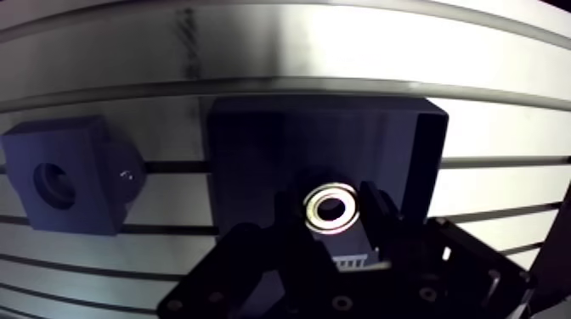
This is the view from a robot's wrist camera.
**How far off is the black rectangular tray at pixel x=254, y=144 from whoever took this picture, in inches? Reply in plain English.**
It's about 7.3 in away.

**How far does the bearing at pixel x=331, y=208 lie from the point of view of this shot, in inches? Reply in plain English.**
Roughly 7.2 in from the viewpoint.

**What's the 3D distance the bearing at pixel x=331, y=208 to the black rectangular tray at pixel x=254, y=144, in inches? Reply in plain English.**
Around 2.2 in.

